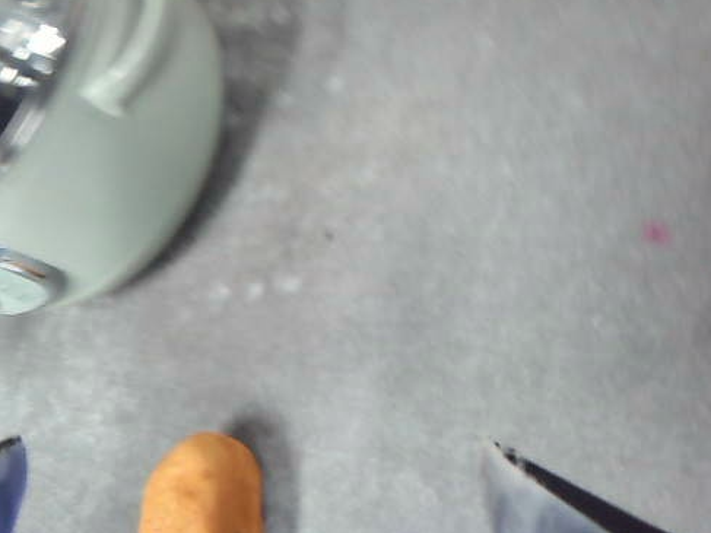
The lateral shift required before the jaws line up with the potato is 3.1 cm to the left.
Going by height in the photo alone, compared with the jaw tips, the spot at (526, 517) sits lower.
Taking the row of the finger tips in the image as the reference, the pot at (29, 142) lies above it.
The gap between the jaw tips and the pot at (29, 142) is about 25.4 cm.
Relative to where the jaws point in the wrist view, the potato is 13.0 cm down.
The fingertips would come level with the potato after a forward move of 14.3 cm.
